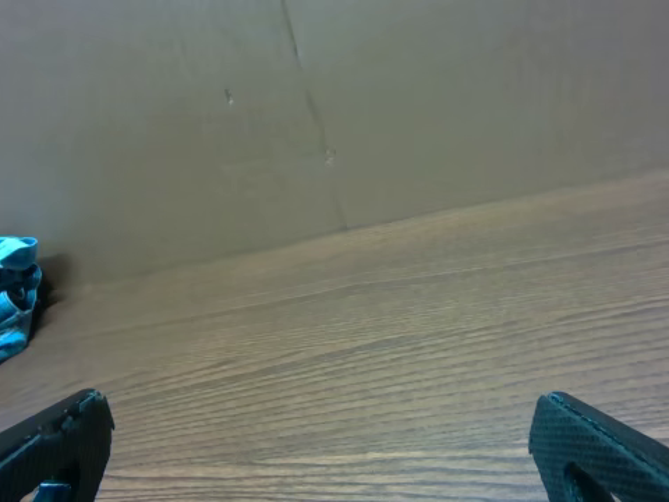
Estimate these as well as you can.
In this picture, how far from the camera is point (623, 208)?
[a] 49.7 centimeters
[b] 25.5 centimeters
[a] 49.7 centimeters
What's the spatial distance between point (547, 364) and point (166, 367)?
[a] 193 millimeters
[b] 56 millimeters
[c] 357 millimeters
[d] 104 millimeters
[c] 357 millimeters
